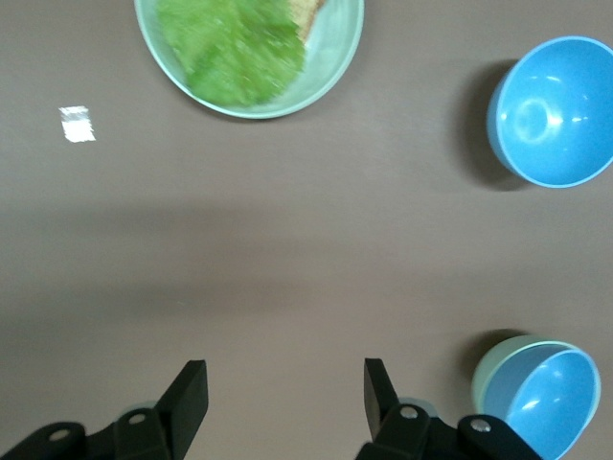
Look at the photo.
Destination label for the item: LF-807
<question>Which is farther out, the sky-blue bowl at [539, 398] or pixel [19, 110]?</question>
<answer>The sky-blue bowl at [539, 398].</answer>
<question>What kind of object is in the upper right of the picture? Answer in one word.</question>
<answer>Bowl</answer>
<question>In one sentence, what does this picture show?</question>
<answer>A robot gripper's two black fingers are above a grey-brown surface holding blue and pale green dishes, one of which has a leafy green item in it.</answer>
<question>Tell me if the pale mint-green bowl at [488, 369] is beyond 20 cm from the camera.</question>
<answer>Yes</answer>
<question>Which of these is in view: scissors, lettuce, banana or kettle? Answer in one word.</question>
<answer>Lettuce</answer>
<question>Please compute the straight-line distance between the sky-blue bowl at [539, 398] and the plate at [339, 59].</question>
<answer>Best guess: 42.4 cm.</answer>
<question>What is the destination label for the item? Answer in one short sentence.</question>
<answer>The destination label is LF-807.</answer>
